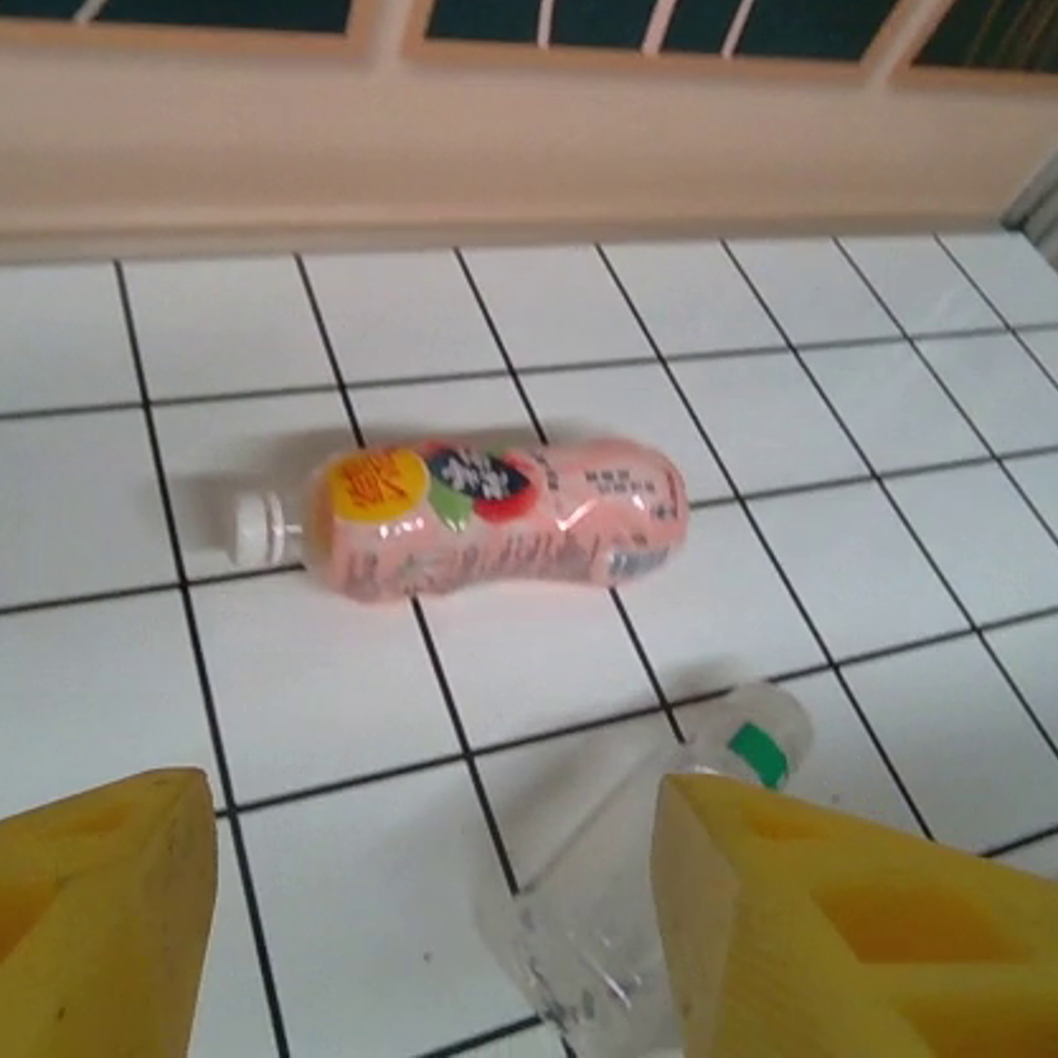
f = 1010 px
Sweeping your eyes across this photo in one direction, from which side, left or right, should you start so that the green tag seen at (x=759, y=754) is seen before the pink-labelled bottle seen at (x=475, y=518)? -> right
If this image were mirrored top-to-bottom, would the pink-labelled bottle seen at (x=475, y=518) then be to the right or left of the green tag seen at (x=759, y=754)? -> left
If y grows downward from the top of the photo, does the pink-labelled bottle seen at (x=475, y=518) have a smaller y than the green tag seen at (x=759, y=754)? -> yes
